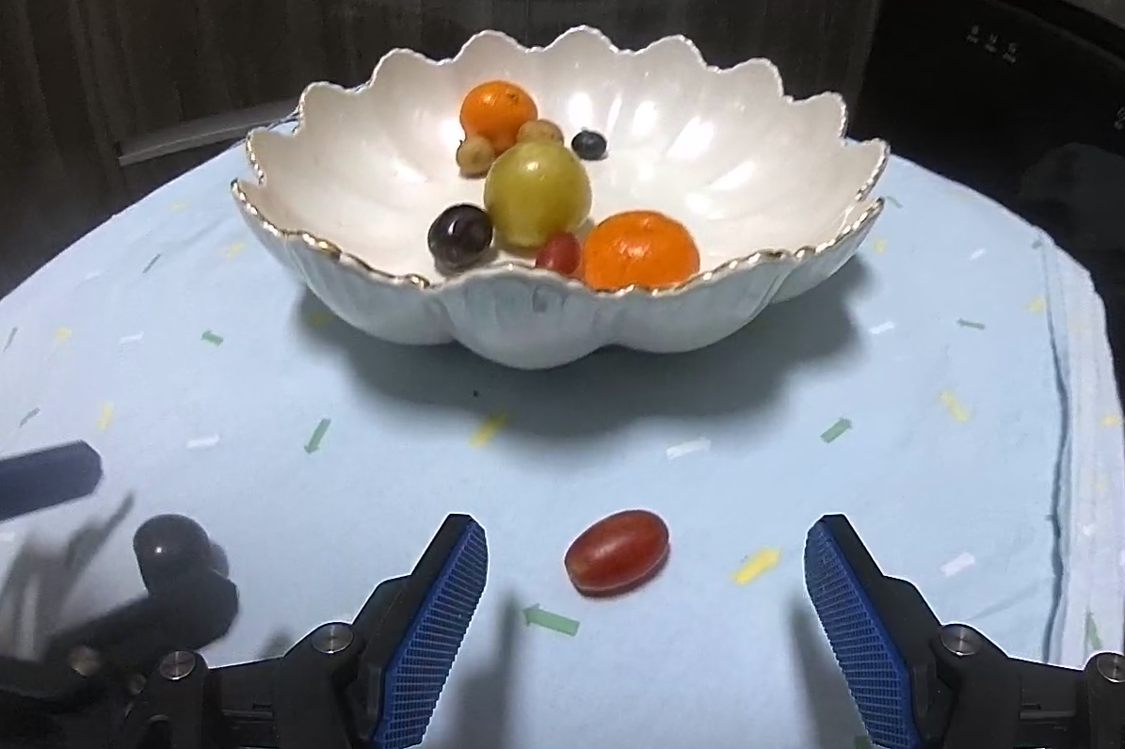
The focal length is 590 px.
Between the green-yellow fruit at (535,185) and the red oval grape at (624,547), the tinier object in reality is the red oval grape.
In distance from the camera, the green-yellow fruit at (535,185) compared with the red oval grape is farther.
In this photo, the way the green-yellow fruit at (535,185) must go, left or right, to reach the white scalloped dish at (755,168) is right.
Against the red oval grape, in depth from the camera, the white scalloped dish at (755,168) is farther.
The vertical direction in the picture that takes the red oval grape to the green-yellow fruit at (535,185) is up.
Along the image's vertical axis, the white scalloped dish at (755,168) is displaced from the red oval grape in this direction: up.
